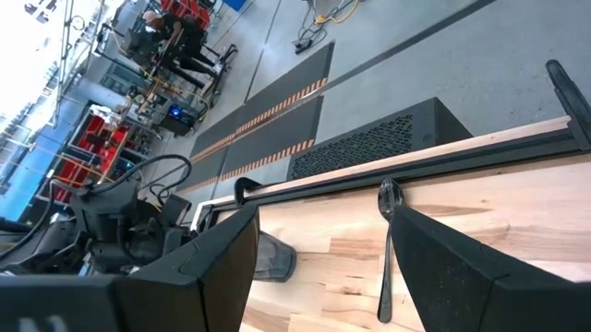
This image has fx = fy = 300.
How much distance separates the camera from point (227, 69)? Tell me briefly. Close to 5.16 metres.
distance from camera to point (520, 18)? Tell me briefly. Roughly 1.35 metres from the viewpoint.
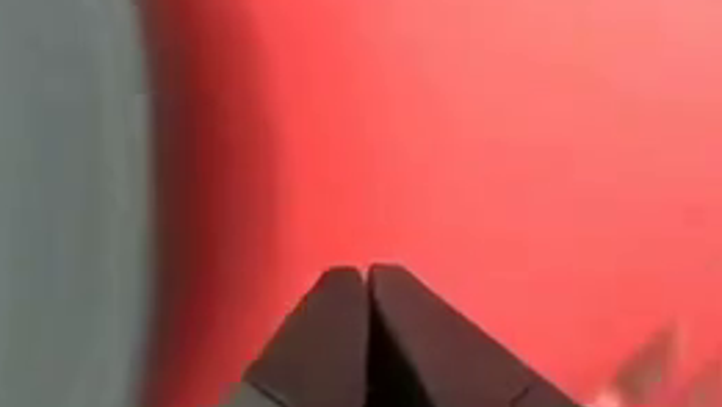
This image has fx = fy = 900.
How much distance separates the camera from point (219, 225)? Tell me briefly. Close to 0.17 metres.
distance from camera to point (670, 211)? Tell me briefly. Roughly 0.13 metres from the viewpoint.
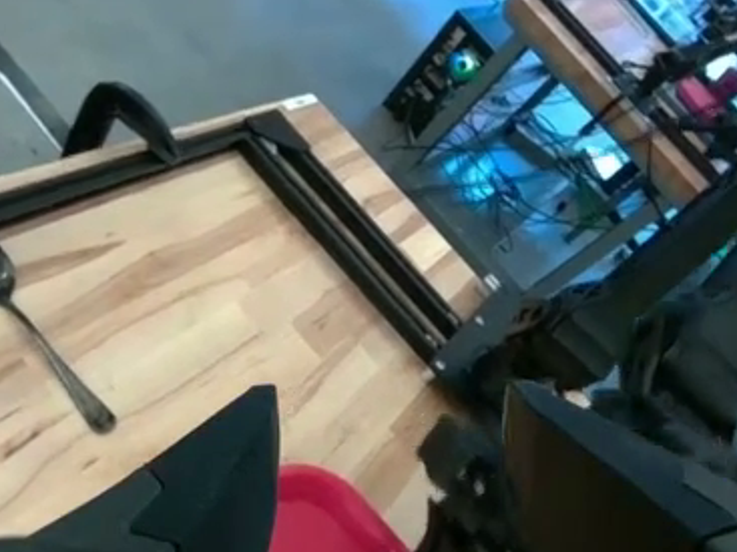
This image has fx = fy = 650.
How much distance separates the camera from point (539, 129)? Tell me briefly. Close to 2.92 metres.
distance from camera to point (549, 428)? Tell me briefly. Roughly 0.09 metres from the viewpoint.
